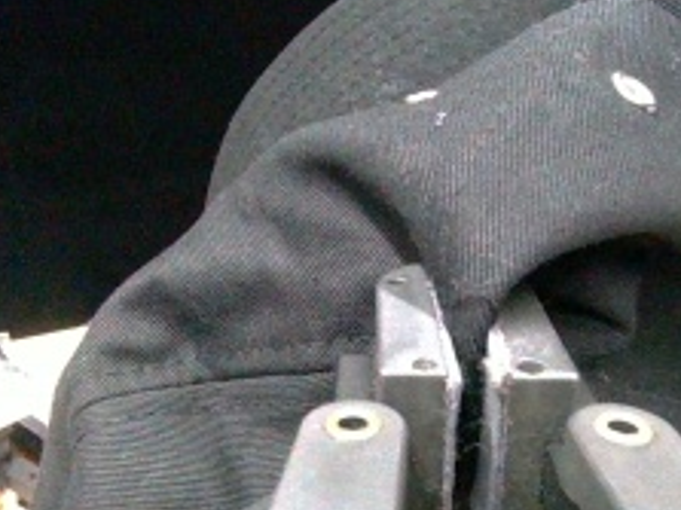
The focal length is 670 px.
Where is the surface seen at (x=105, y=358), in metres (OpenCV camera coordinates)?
(-0.043, 0.019, 0.124)

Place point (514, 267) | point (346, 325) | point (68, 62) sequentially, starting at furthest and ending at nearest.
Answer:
1. point (68, 62)
2. point (346, 325)
3. point (514, 267)

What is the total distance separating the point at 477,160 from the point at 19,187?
1168 mm

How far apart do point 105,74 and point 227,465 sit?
111.0cm

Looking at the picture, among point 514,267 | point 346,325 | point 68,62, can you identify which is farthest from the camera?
point 68,62

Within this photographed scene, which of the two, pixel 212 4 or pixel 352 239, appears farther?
pixel 212 4

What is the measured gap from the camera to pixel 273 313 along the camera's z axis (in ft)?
0.387

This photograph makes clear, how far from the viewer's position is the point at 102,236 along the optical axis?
123.8cm

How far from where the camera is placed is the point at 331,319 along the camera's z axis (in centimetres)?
11.6

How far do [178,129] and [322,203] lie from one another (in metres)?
1.141

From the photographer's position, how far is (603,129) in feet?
0.356

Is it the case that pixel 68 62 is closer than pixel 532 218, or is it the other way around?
pixel 532 218

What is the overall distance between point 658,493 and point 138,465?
7.6cm

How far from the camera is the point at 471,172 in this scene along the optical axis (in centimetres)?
10.4

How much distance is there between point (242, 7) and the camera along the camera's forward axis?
1144 mm

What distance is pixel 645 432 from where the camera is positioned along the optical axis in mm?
72

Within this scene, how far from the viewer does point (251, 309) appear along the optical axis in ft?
0.390

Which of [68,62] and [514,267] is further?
[68,62]

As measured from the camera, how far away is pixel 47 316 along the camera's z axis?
126.9 cm

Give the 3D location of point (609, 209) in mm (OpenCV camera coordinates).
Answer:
(41, -7, 98)

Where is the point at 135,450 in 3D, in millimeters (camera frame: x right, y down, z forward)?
(-33, 31, 108)

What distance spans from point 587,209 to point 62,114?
3.729 feet

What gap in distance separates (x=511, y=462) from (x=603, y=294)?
1.87 inches
